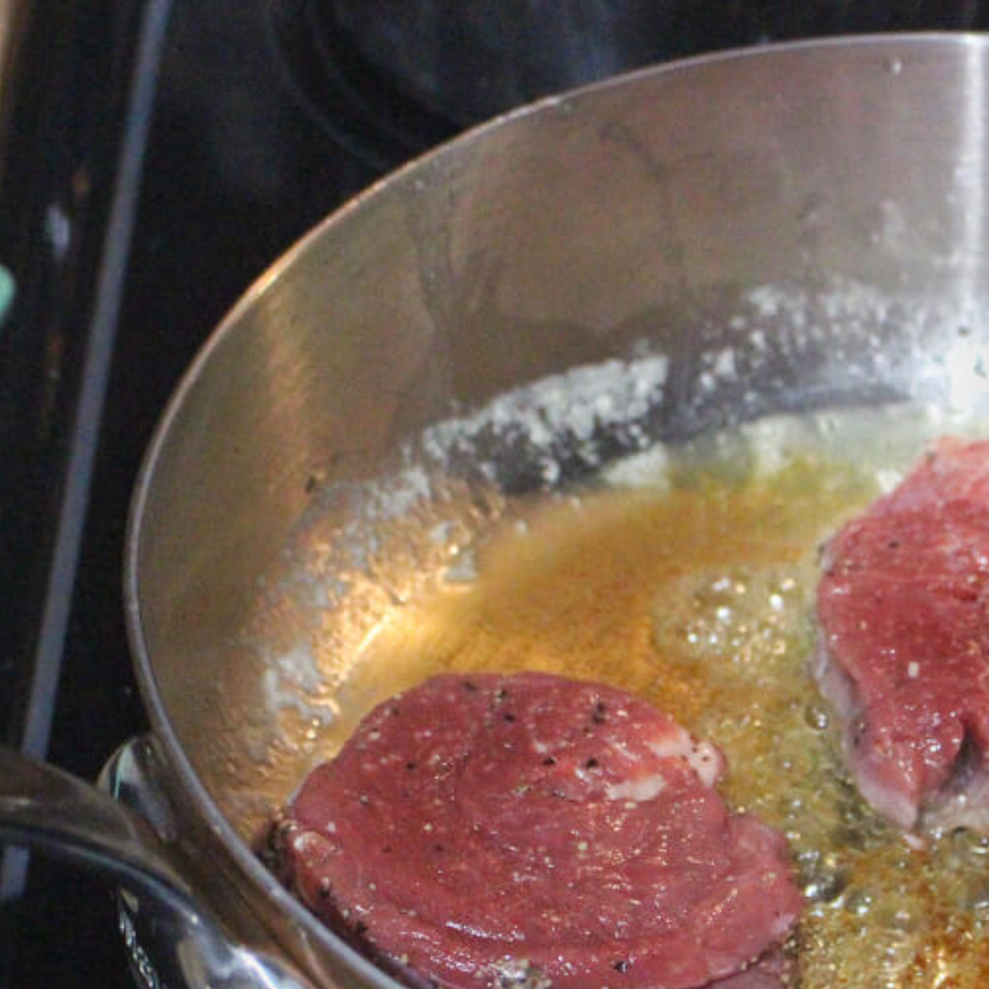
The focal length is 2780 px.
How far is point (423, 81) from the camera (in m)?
0.54
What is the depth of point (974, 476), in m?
0.49
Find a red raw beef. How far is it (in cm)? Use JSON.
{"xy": [537, 846], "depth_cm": 43.5}
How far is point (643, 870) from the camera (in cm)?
43.3
